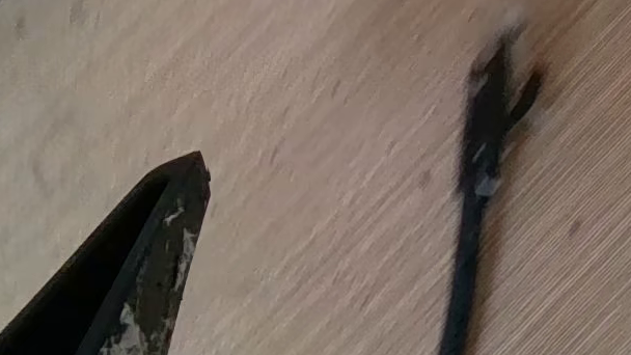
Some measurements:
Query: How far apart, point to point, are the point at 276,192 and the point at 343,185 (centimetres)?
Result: 1.6 centimetres
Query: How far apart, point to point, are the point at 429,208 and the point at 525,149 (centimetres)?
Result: 2.5 centimetres
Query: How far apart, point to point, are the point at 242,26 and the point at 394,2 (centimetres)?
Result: 3.8 centimetres
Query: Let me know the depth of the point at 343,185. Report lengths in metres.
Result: 0.157 metres
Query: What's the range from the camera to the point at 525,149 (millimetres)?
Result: 147 millimetres
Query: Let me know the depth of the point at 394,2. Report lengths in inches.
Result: 6.3 inches
